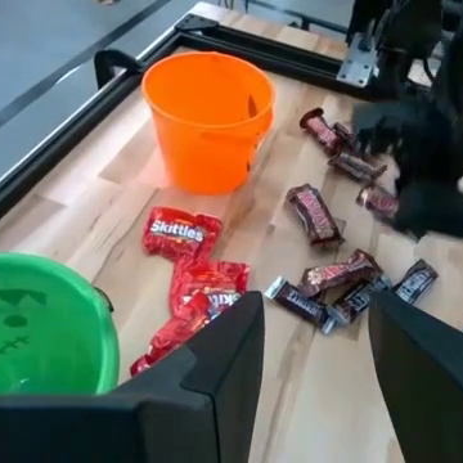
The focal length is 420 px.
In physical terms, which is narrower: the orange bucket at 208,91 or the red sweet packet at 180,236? the red sweet packet
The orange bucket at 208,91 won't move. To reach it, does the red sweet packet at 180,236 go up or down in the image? up
